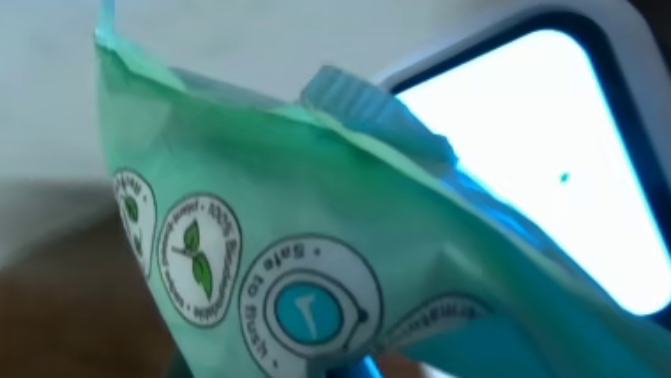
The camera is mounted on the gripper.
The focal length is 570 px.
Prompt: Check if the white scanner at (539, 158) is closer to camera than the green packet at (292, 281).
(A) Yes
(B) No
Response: B

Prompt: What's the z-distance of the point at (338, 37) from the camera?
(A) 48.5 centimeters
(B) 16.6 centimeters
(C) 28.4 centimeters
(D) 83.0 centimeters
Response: C

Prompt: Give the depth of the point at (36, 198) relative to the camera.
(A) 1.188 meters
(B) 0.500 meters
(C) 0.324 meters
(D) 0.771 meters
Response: B

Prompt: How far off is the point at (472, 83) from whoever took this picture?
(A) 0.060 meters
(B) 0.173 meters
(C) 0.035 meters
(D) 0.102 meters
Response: B

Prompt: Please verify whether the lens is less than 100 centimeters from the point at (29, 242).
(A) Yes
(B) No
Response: A

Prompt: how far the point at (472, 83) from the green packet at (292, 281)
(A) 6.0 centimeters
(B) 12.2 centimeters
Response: B

